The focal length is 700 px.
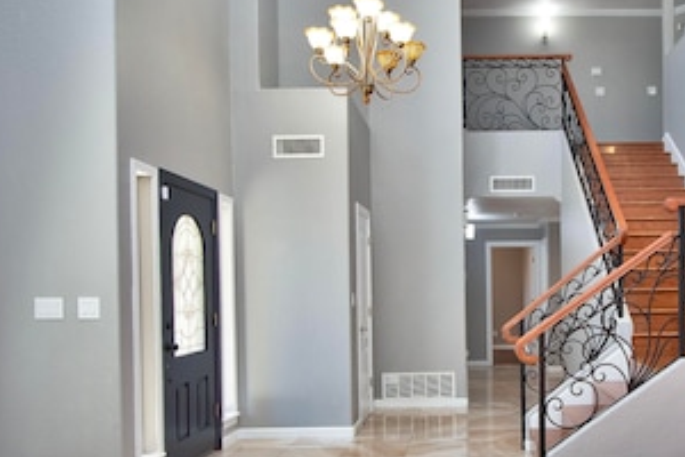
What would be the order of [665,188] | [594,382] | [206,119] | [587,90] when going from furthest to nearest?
[587,90]
[665,188]
[206,119]
[594,382]

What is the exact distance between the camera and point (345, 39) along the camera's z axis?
17.4ft

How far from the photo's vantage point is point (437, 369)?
26.0 feet

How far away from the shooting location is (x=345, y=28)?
16.7ft

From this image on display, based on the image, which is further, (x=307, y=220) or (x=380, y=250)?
(x=380, y=250)

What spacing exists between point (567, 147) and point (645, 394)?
461 centimetres

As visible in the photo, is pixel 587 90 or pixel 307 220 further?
pixel 587 90

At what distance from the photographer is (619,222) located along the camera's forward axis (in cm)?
557

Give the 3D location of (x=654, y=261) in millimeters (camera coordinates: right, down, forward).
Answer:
(2642, 268, 5597)

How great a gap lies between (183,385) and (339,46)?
2796 millimetres

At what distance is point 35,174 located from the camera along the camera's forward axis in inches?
190

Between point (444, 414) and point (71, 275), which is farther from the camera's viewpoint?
point (444, 414)

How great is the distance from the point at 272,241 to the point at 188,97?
154cm

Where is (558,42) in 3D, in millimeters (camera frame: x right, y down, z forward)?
(3570, -3044, 11451)

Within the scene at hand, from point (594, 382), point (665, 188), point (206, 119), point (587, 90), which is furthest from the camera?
point (587, 90)

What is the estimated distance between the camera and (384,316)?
26.7 ft

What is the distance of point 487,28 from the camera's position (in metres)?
11.7

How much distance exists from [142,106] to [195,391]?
2.22m

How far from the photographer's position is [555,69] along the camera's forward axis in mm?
9839

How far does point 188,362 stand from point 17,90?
2200 millimetres

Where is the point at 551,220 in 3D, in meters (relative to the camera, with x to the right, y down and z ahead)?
(3.50, -0.14, 11.38)

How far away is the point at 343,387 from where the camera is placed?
662cm

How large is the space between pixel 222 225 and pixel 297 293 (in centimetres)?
91
